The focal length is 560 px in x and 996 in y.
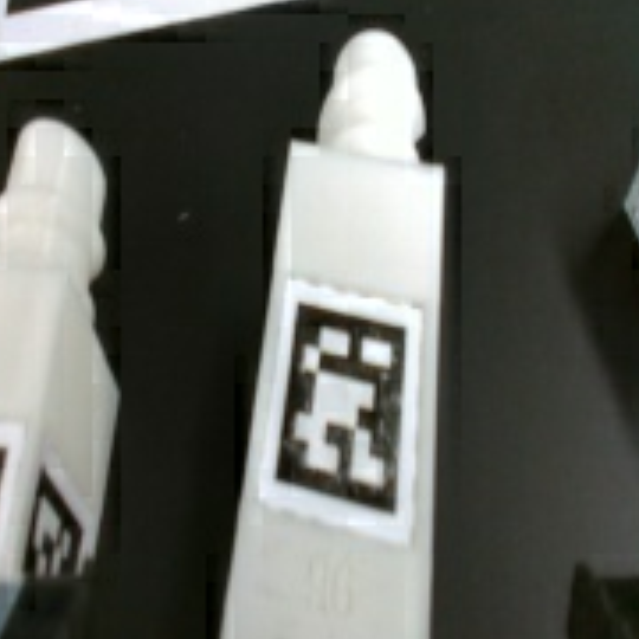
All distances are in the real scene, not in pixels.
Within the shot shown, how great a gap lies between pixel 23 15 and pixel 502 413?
0.15 meters

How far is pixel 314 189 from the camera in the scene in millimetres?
108

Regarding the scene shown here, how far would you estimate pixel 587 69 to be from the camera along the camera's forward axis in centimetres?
15.6

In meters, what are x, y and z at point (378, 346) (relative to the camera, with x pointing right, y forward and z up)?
(0.010, 0.098, -0.003)

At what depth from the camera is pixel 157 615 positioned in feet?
0.37

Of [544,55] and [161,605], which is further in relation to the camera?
[544,55]

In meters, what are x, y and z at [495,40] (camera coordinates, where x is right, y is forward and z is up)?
(0.049, 0.160, 0.044)

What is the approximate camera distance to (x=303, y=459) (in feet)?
0.30

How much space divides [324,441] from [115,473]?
0.184 feet

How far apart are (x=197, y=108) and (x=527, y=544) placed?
104 mm

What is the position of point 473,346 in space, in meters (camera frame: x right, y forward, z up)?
(0.036, 0.132, -0.003)

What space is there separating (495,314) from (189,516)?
75mm

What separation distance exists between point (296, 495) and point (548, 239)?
8.3 cm

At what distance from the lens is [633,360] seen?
0.426ft

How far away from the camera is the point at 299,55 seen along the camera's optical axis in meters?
0.16

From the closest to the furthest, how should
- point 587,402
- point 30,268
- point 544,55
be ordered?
point 30,268 < point 587,402 < point 544,55

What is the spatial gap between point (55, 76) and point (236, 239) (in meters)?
0.07

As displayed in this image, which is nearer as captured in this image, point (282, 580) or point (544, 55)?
point (282, 580)

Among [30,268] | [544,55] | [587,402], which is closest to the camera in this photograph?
[30,268]

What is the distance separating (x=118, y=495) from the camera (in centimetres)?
12.2

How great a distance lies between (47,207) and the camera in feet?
0.38

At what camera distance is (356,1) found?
16.7 centimetres

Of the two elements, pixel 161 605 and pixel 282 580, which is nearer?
pixel 282 580
